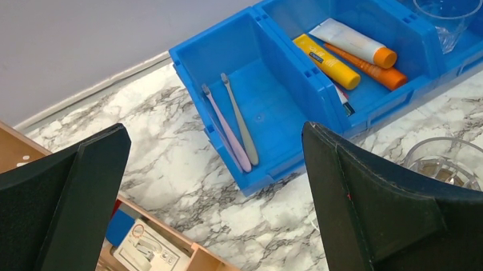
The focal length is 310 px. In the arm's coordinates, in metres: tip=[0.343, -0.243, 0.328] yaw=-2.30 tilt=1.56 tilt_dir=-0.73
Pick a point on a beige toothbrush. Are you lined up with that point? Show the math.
Beige toothbrush: pixel (251, 150)
Going straight down, the gripper lands at: (286, 258)
Gap right in the image ≈ -0.032 m
Gap up in the image ≈ 0.146 m
Image right, in the arm's axes = (cos(yaw), sin(yaw)) = (cos(-2.30), sin(-2.30)) = (-0.666, -0.746)
Image up, in the arm's axes = (-sin(yaw), cos(yaw)) = (0.746, -0.666)
Move = gap right · image right + gap up · image up = -0.032 · (-0.666, -0.746) + 0.146 · (0.746, -0.666) = (0.130, -0.073) m
Target = tip + move = (0.343, -0.243) + (0.130, -0.073) = (0.473, -0.316) m
Length of the move = √(0.130² + (-0.073)²) = 0.149 m
Lined up (within 0.02 m)? 0.149 ≥ 0.02, so no
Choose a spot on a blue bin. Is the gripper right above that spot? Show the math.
Blue bin: pixel (279, 93)
Going straight down, the gripper lands at: (286, 258)
Gap right in the image ≈ 0.019 m (measured in the arm's xy plane; from this camera angle, the point appears left of the landing spot)
Gap up in the image ≈ 0.245 m
Image right, in the arm's axes = (cos(yaw), sin(yaw)) = (cos(-2.30), sin(-2.30)) = (-0.666, -0.746)
Image up, in the arm's axes = (-sin(yaw), cos(yaw)) = (0.746, -0.666)
Move = gap right · image right + gap up · image up = 0.019 · (-0.666, -0.746) + 0.245 · (0.746, -0.666) = (0.170, -0.177) m
Target = tip + move = (0.343, -0.243) + (0.170, -0.177) = (0.513, -0.420) m
Length of the move = √(0.170² + (-0.177)²) = 0.245 m
Lined up (within 0.02 m)? 0.245 ≥ 0.02, so no
